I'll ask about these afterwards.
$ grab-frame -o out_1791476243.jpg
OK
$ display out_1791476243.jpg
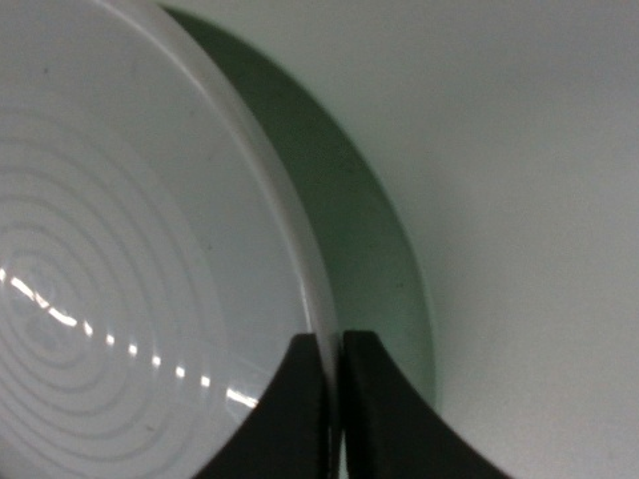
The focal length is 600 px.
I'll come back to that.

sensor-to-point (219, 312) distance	14 centimetres
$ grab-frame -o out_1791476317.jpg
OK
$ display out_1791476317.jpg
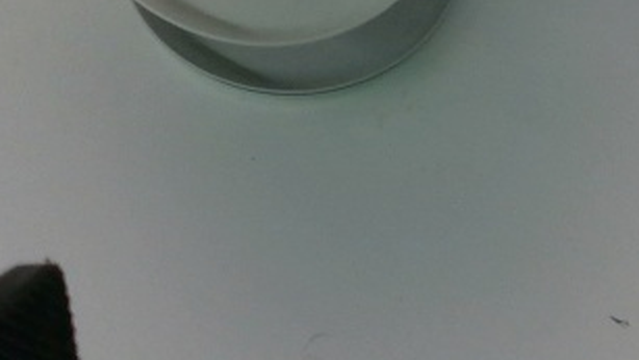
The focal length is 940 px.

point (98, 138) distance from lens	48 centimetres
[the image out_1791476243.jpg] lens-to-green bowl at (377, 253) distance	16 centimetres
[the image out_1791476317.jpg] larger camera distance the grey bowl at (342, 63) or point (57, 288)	the grey bowl at (342, 63)
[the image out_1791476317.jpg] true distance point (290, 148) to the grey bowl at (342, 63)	5 centimetres
